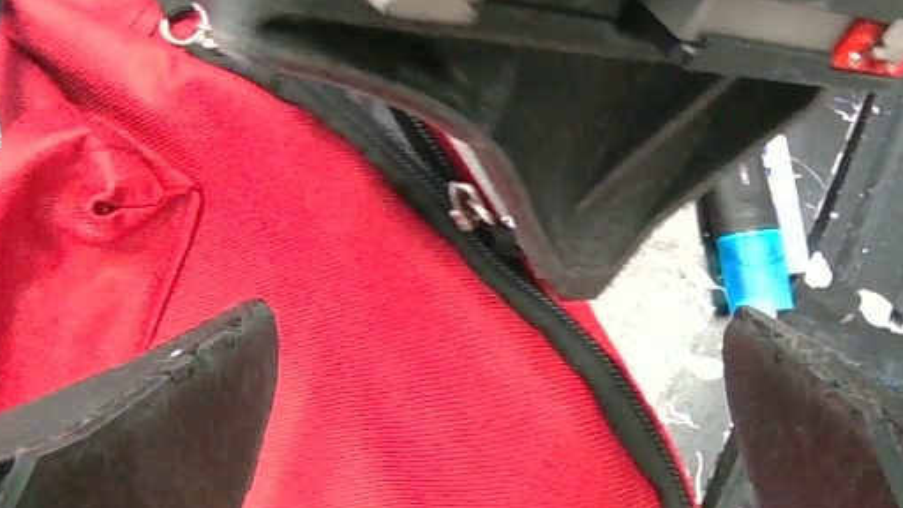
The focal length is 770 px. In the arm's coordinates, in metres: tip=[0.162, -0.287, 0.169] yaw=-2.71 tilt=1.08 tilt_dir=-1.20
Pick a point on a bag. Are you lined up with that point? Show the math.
Bag: pixel (53, 187)
Where the gripper would land if it went straight down: (455, 351)
Gap right in the picture ≈ -0.124 m
Gap up in the picture ≈ 0.043 m
Picture right, in the arm's axes = (cos(yaw), sin(yaw)) = (cos(-2.71), sin(-2.71)) = (-0.908, -0.418)
Picture up, in the arm's axes = (-sin(yaw), cos(yaw)) = (0.418, -0.908)
Move = gap right × picture right + gap up × picture up = -0.124 × (-0.908, -0.418) + 0.043 × (0.418, -0.908) = (0.131, 0.013) m
Goal = tip + move = (0.162, -0.287) + (0.131, 0.013) = (0.293, -0.274) m
Distance to move = √(0.131² + 0.013²) = 0.132 m
Lined up (within 0.02 m)? 0.132 ≥ 0.02, so no
